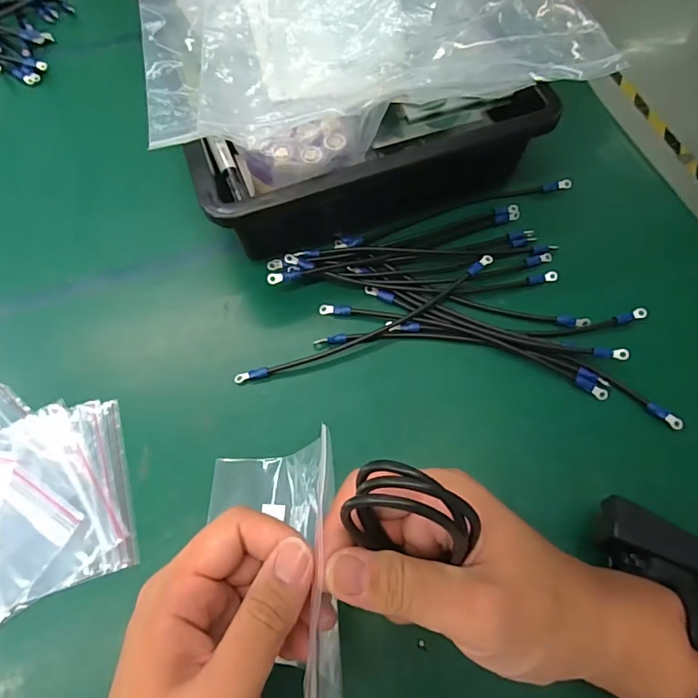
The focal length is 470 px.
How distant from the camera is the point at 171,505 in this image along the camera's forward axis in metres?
0.325

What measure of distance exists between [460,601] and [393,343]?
208 millimetres

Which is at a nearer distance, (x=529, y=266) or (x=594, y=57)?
(x=594, y=57)

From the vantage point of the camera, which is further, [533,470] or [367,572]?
[533,470]

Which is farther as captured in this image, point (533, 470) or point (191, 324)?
point (191, 324)

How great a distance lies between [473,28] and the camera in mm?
353

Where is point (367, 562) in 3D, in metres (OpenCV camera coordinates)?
(0.008, 0.093, 0.202)

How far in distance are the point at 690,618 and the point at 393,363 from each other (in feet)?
0.727

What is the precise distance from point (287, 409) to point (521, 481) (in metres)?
0.174

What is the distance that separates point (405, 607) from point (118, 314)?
1.051 feet

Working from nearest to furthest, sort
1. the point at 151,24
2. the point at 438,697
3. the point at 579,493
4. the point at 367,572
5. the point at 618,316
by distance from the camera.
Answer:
the point at 367,572 → the point at 438,697 → the point at 579,493 → the point at 618,316 → the point at 151,24

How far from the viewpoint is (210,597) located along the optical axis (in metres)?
0.207

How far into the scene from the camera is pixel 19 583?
304mm

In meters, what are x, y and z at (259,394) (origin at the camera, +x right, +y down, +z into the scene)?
(-0.068, 0.035, 0.359)

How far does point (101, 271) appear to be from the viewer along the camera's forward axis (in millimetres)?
411

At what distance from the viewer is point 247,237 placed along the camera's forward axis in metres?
0.379

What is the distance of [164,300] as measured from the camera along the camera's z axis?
396 millimetres

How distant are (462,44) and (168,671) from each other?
430 millimetres

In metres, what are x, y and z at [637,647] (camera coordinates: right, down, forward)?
(0.123, 0.127, 0.197)

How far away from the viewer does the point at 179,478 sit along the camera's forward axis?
0.333m

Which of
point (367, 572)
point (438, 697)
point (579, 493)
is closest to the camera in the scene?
point (367, 572)

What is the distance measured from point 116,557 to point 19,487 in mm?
88

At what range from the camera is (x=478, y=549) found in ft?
0.656
